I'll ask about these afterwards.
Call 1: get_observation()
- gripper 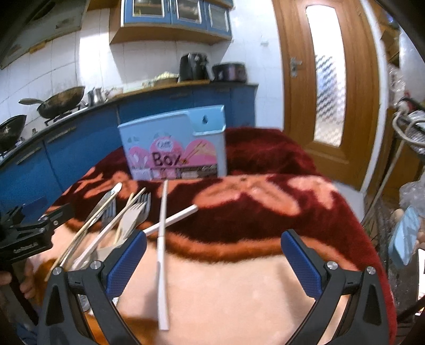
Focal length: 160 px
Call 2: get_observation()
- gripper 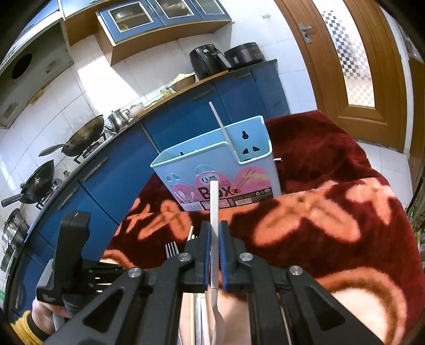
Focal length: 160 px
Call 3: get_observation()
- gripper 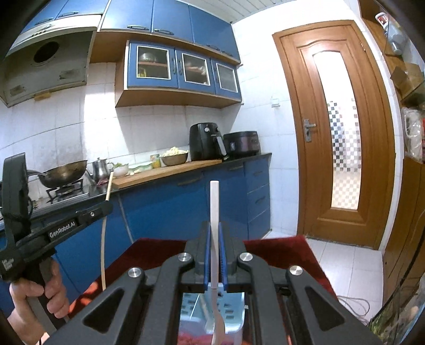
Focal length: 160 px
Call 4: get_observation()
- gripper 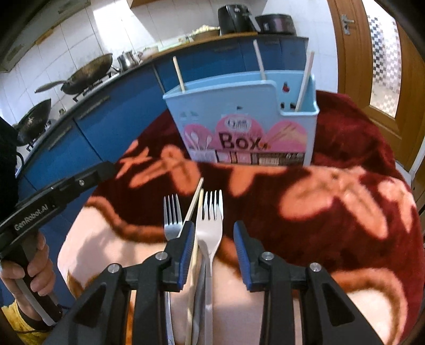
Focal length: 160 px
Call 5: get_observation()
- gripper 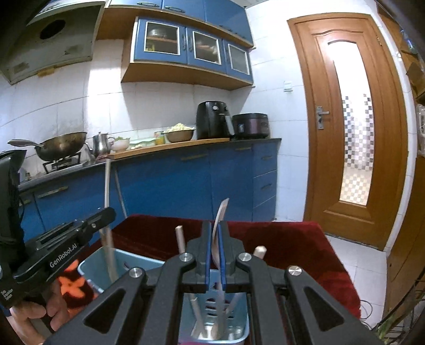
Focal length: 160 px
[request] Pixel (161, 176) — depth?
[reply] 683 millimeters.
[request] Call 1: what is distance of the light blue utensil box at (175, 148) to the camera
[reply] 250 millimeters.
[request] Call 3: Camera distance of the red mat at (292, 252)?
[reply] 364 millimeters.
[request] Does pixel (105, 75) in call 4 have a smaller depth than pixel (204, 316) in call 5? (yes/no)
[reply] No.
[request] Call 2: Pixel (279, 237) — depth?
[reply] 182 millimeters.
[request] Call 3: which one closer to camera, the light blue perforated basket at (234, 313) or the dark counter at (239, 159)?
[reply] The light blue perforated basket.
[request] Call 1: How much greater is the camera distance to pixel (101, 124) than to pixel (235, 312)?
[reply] 469 millimeters.
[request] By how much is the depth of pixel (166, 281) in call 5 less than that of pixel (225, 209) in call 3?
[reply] 991 millimeters.
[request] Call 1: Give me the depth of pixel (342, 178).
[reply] 1119 millimeters.
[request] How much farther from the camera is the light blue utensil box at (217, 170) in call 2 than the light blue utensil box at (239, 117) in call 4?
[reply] 56 millimeters.
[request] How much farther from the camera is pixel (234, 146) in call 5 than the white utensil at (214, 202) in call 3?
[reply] 832 millimeters.
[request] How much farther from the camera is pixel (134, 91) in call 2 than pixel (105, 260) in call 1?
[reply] 905 millimeters.
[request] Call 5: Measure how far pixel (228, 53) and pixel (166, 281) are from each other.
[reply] 1481 millimeters.
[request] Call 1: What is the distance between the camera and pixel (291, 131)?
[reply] 1306 millimeters.
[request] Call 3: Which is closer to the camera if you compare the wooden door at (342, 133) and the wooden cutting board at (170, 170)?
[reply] The wooden cutting board.
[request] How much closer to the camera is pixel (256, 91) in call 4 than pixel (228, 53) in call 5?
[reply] 884 millimeters.
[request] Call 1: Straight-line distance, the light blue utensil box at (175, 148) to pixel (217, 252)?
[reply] 172 millimeters.
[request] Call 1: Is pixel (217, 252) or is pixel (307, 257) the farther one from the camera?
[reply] Pixel (217, 252).
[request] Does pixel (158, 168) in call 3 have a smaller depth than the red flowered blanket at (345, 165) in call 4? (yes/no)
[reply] No.
